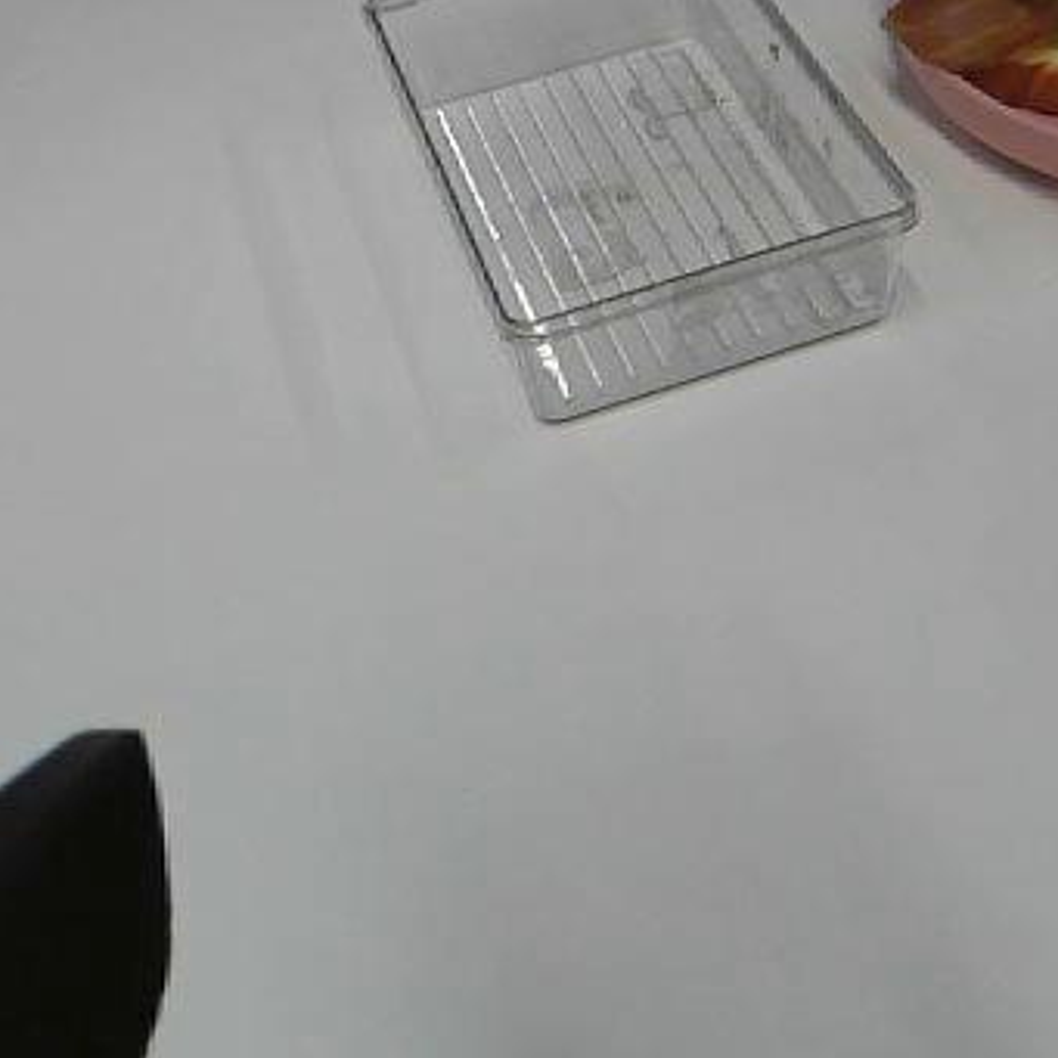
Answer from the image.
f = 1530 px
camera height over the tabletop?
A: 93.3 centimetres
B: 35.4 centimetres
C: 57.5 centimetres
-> B
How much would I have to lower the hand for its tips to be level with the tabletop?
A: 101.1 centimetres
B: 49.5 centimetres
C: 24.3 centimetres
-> C
